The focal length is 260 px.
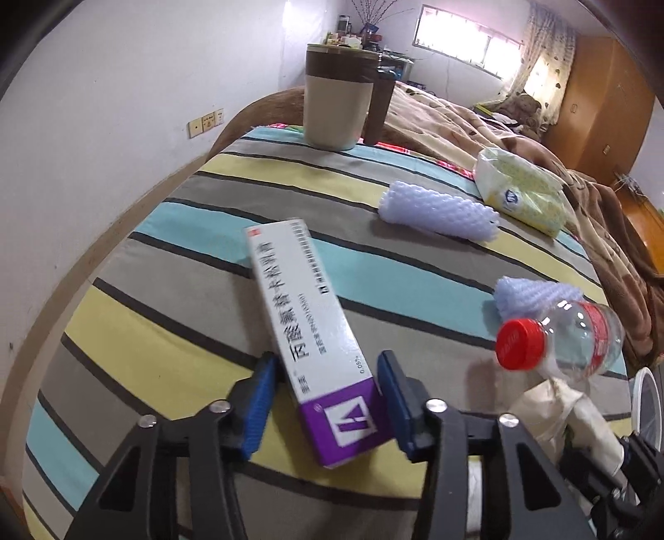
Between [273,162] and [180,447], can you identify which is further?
[273,162]

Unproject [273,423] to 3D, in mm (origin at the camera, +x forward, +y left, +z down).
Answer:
(105, 26, 60)

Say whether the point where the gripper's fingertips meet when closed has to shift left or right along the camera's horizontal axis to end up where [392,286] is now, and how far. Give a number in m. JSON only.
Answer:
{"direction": "right", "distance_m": 0.040}

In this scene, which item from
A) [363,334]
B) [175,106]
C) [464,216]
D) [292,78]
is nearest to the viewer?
[363,334]

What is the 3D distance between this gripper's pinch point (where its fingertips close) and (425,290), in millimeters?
80

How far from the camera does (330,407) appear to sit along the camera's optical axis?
3.73 inches

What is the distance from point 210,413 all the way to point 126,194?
107.7 cm

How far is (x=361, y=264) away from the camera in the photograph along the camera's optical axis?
16.7 cm

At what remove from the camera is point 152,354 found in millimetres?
112

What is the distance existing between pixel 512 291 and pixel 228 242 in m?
0.197

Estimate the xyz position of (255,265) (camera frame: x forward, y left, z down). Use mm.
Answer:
(124, 37, -13)

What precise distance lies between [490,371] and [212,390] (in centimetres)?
15.9

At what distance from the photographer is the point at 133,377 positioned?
0.335 ft

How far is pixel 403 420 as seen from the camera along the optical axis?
0.074m

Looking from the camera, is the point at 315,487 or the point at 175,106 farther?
the point at 175,106

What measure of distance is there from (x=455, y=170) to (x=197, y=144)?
45.78 inches

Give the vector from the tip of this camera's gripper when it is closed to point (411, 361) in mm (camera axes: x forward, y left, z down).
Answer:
(1, -45, 3)

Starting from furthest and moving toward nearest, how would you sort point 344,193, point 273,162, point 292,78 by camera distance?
point 292,78, point 273,162, point 344,193

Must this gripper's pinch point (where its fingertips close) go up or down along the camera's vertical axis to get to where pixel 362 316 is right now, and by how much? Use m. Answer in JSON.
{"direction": "up", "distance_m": 0.021}

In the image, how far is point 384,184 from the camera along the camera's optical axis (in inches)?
9.17

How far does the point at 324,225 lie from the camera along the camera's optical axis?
0.607 ft

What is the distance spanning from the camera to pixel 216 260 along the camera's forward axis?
15.4cm

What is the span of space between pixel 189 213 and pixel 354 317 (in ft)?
0.506

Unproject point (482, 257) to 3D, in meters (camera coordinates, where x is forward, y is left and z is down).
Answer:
(0.191, -0.133, -0.030)

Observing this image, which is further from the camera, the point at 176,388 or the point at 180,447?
the point at 176,388

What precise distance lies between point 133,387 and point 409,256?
196 mm

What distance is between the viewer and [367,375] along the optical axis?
0.340 ft
